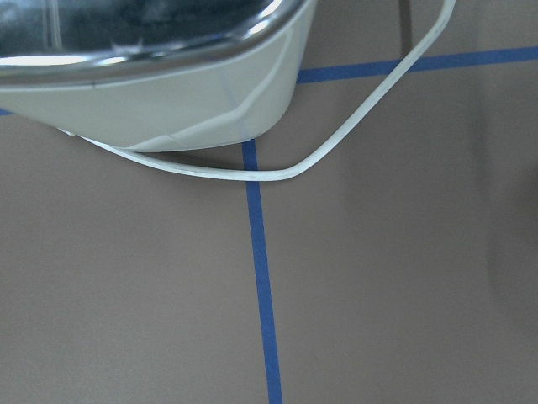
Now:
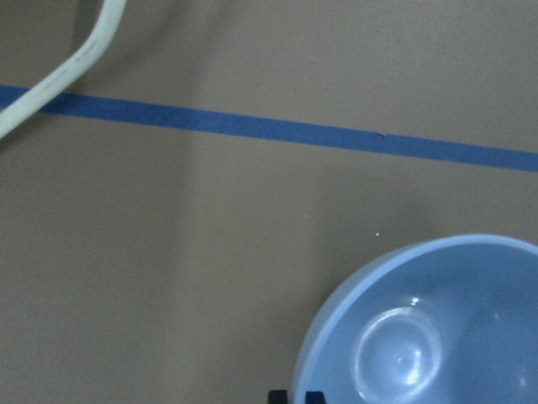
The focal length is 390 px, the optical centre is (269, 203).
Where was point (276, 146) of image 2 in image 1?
[529, 64]
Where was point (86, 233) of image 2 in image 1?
[429, 141]
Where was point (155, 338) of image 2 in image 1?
[481, 198]
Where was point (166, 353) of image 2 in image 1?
[488, 206]
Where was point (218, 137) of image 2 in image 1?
[493, 67]
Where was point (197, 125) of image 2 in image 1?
[480, 62]
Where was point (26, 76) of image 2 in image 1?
[380, 55]
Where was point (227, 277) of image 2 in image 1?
[516, 153]
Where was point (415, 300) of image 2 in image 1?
out of view
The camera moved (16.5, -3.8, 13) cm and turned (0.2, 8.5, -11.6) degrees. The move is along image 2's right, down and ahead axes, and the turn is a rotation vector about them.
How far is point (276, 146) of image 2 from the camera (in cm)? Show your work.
Same point in image 1: (529, 64)
Lens distortion: small
Corrected for the turn = (529, 64) rotated by (-0.2, -8.5, 11.6) degrees = (472, 122)
Disparity in x = 472 - 276 = 196 px
Pixels from centre = 472 - 269 = 203 px
Depth = (focal length · move right - pixels from centre · move ahead) / disparity = (390 · 16.5 - 203 · 13) / 196 = (6435 - 2639) / 196 = 3796 / 196 = 19.4 cm
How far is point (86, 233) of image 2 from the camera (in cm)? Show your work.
Same point in image 1: (429, 141)
Lens distortion: small
Corrected for the turn = (429, 141) rotated by (-0.2, -8.5, 11.6) degrees = (374, 172)
Disparity in x = 374 - 86 = 288 px
Pixels from centre = 374 - 269 = 105 px
Depth = (focal length · move right - pixels from centre · move ahead) / disparity = (390 · 16.5 - 105 · 13) / 288 = (6435 - 1365) / 288 = 5070 / 288 = 17.6 cm
